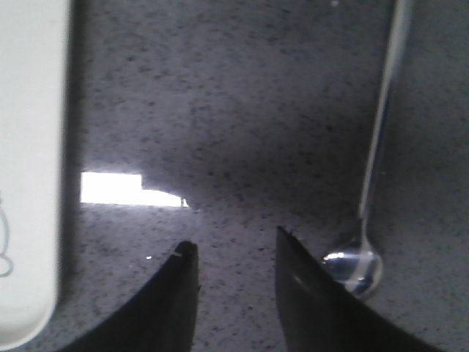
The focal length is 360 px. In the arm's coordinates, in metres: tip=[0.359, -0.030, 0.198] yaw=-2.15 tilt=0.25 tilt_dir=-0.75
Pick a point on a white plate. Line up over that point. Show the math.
White plate: at (33, 25)
Going straight down, the gripper lands at: (233, 209)
Error right in the picture ≈ -0.096 m
Error up in the picture ≈ 0.097 m
Picture right, in the arm's axes = (cos(yaw), sin(yaw)) = (cos(-2.15), sin(-2.15)) = (-0.547, -0.837)
Picture up, in the arm's axes = (-sin(yaw), cos(yaw)) = (0.837, -0.547)
Move = error right × picture right + error up × picture up = -0.096 × (-0.547, -0.837) + 0.097 × (0.837, -0.547) = (0.134, 0.027) m
New position = tip + move = (0.359, -0.030) + (0.134, 0.027) = (0.493, -0.003) m
Distance to move = √(0.134² + 0.027²) = 0.137 m
Lined up before the move (within 0.02 m)? 0.137 ≥ 0.02, so no
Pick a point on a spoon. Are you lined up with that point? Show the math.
Spoon: at (354, 264)
Going straight down, the gripper lands at: (233, 209)
Error right in the picture ≈ 0.067 m
Error up in the picture ≈ -0.034 m
Picture right, in the arm's axes = (cos(yaw), sin(yaw)) = (cos(-2.15), sin(-2.15)) = (-0.547, -0.837)
Picture up, in the arm's axes = (-sin(yaw), cos(yaw)) = (0.837, -0.547)
Move = error right × picture right + error up × picture up = 0.067 × (-0.547, -0.837) + (-0.034) × (0.837, -0.547) = (-0.065, -0.037) m
New position = tip + move = (0.359, -0.030) + (-0.065, -0.037) = (0.294, -0.067) m
Distance to move = √((-0.065)² + (-0.037)²) = 0.075 m
Lined up (within 0.02 m)? 0.075 ≥ 0.02, so no
